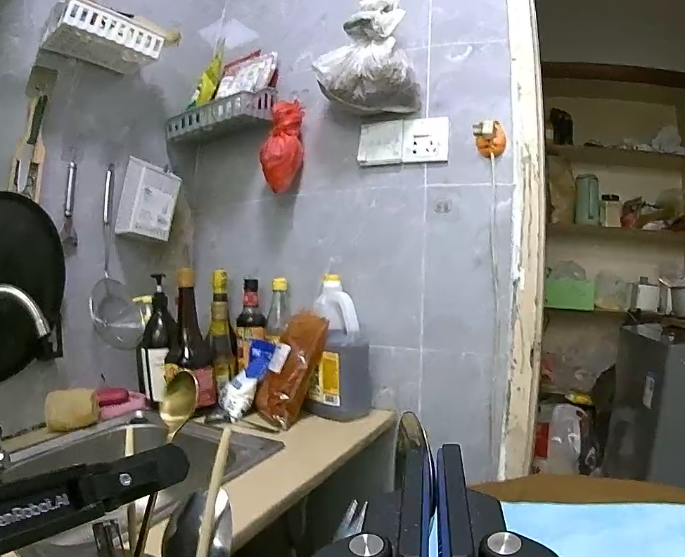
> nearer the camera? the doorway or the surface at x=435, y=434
surface at x=435, y=434
